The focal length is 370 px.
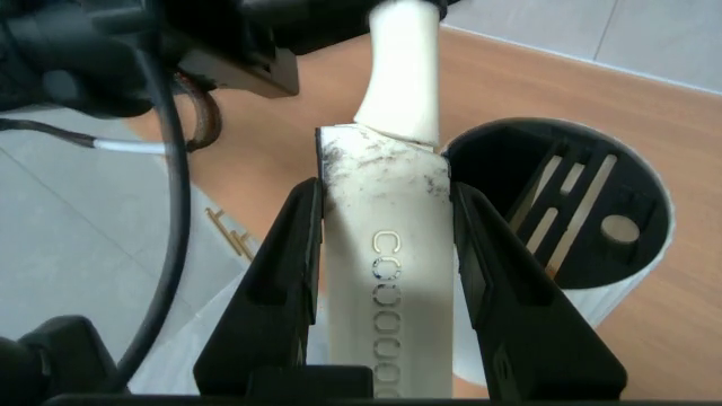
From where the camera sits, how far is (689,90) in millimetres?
551

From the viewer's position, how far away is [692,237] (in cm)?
42.0

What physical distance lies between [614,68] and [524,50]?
0.512ft

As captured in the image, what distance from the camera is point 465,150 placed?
27.6 centimetres

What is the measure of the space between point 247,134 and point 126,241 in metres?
0.51

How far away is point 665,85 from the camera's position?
56.7cm

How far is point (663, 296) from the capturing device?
1.260 feet

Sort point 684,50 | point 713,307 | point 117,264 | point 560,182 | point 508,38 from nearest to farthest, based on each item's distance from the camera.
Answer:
1. point 560,182
2. point 713,307
3. point 684,50
4. point 508,38
5. point 117,264

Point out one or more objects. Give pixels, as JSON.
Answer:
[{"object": "blade", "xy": [384, 281]}]

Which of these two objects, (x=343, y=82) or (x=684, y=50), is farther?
(x=343, y=82)

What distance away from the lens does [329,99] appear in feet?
2.45

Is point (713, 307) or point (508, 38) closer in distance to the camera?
point (713, 307)

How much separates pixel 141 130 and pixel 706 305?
0.97 meters

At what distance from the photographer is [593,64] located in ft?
2.10

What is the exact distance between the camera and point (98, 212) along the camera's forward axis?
0.87 m

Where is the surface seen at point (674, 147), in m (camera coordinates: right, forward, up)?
(0.443, 0.512, 0.079)

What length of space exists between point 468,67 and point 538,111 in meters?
0.18

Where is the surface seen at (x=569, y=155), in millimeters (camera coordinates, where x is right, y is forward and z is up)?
(151, 264, 34)
